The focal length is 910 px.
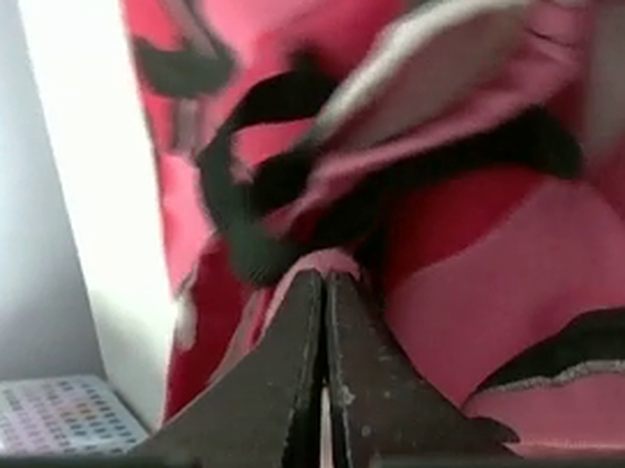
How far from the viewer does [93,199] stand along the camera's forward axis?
0.608 m

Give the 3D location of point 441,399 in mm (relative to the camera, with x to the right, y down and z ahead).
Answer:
(13, 17, 92)

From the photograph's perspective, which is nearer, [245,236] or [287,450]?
[287,450]

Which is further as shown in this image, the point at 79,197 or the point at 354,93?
the point at 79,197

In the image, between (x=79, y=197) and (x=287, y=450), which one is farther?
(x=79, y=197)

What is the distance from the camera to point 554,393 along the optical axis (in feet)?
0.595

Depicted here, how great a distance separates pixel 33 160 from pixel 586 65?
0.605 metres

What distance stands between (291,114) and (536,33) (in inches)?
2.10

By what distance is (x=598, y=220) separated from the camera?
192 mm

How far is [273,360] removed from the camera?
104 millimetres

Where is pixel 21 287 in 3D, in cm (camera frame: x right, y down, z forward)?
(-23.7, 4.2, 74.7)

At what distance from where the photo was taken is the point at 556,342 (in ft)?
0.599

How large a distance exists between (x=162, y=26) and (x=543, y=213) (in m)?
0.172

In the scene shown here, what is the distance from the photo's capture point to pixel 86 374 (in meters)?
0.767

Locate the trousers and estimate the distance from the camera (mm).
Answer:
(593, 254), 189 mm

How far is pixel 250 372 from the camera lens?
0.332 feet

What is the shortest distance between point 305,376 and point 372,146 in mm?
83

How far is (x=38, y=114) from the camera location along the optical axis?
2.368ft
